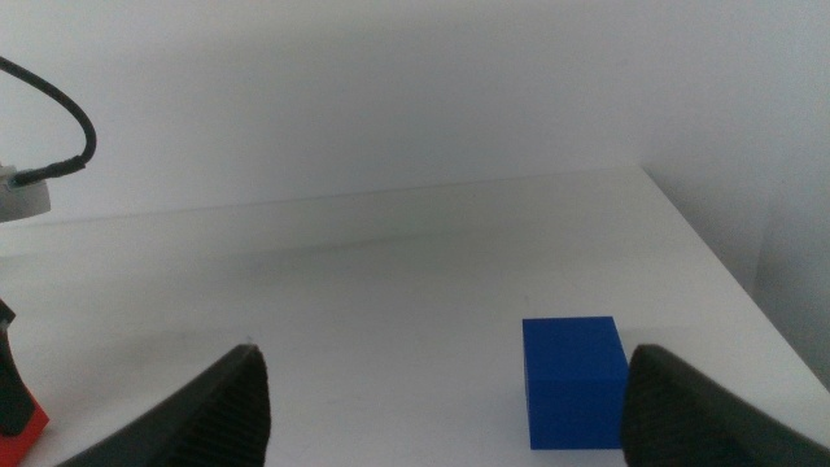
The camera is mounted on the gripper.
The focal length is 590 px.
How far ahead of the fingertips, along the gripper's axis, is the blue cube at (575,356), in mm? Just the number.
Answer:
160
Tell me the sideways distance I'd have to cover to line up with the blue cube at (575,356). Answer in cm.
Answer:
7.4 to the right
